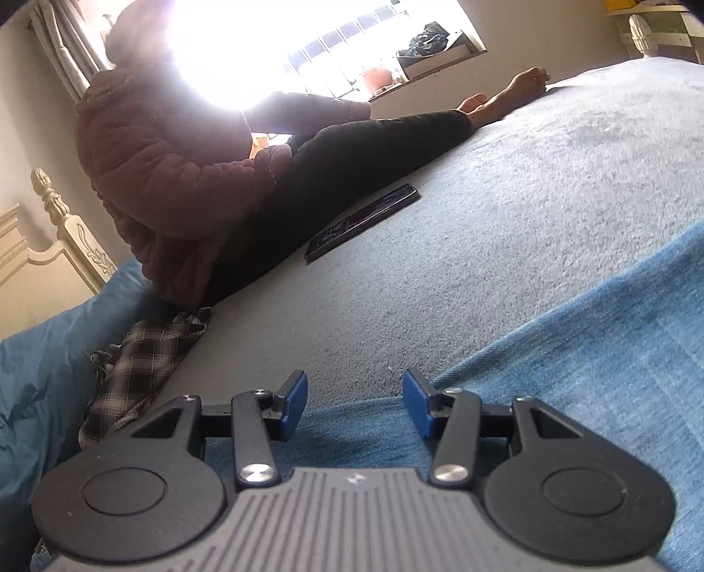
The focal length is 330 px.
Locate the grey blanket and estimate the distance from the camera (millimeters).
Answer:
[506,211], 235 millimeters

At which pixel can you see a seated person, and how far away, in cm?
(176, 176), 41.5 cm

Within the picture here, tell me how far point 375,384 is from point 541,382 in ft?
0.310

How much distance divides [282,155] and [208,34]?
188.3cm

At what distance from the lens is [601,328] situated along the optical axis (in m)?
0.103

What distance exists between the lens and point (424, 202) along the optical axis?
0.344m

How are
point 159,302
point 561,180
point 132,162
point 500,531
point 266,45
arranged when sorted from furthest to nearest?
1. point 266,45
2. point 159,302
3. point 132,162
4. point 561,180
5. point 500,531

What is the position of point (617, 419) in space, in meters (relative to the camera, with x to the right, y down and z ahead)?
(0.083, 0.037, 0.076)

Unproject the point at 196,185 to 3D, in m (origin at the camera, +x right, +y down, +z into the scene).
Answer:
(-0.235, -0.174, 0.429)

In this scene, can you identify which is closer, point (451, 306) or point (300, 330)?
point (451, 306)

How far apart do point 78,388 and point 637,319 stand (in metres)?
0.612

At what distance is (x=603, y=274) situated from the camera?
0.137 metres

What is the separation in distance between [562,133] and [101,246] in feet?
4.826

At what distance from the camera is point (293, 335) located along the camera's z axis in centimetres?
27.6

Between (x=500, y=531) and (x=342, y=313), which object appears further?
(x=342, y=313)

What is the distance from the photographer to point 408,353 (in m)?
0.184

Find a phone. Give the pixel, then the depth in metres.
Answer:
(361, 222), 0.384 metres

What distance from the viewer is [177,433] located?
0.234 feet

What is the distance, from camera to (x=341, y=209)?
19.32 inches

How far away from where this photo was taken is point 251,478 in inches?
2.39
